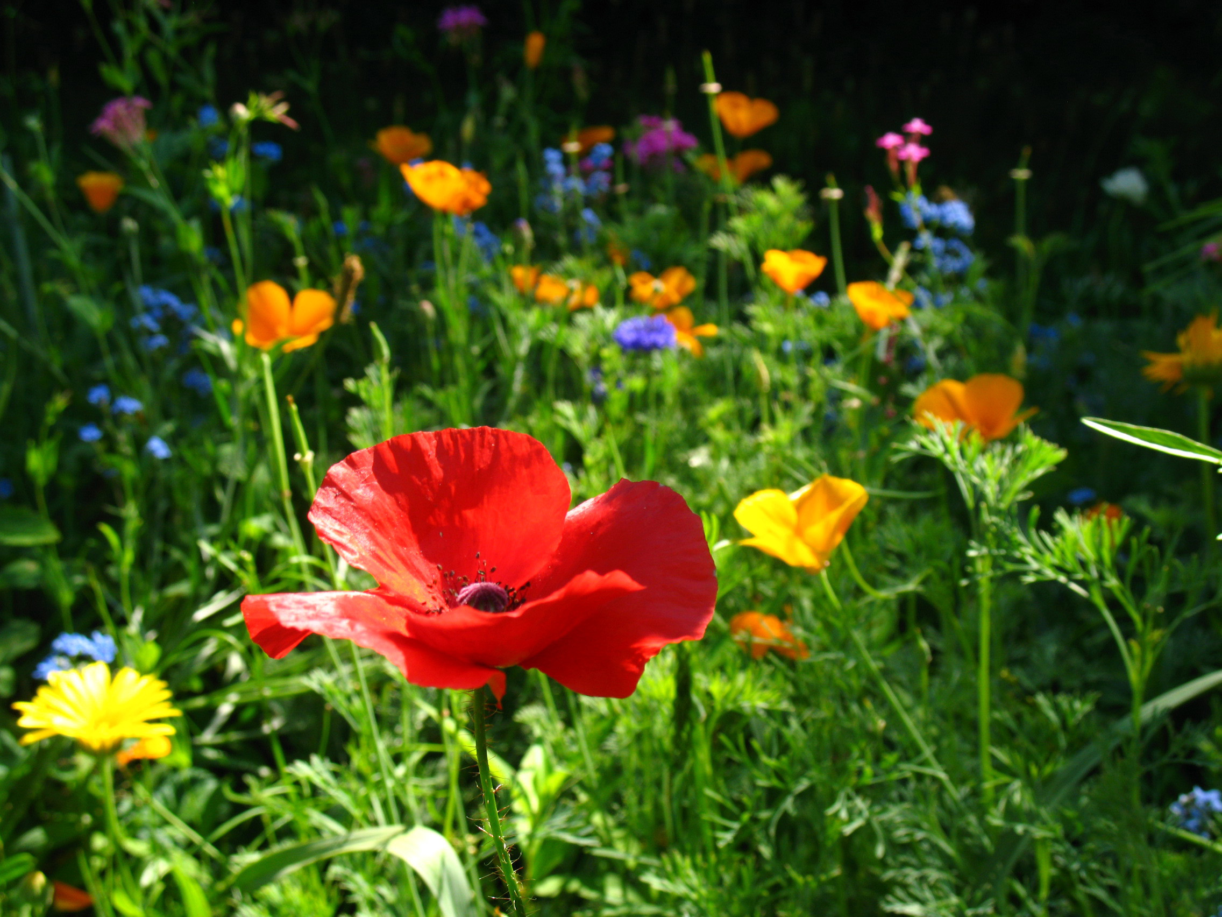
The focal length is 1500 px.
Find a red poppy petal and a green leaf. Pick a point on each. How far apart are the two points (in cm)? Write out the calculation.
Red poppy petal: at (443, 508), depth ≈ 24.3 cm
Green leaf: at (312, 855), depth ≈ 29.3 cm
Offset in the image plane ≈ 7.6 cm
Depth offset = 29.3 − 24.3 = 5.0 cm
Straight-line distance = √(offset in the image plane² + depth offset²) = √(7.6² + 5.0²) = 9.1 cm
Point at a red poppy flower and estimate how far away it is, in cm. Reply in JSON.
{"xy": [499, 566], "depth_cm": 24.6}
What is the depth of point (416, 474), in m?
0.239
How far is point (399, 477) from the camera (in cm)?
23.8
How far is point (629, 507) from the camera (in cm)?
23.3
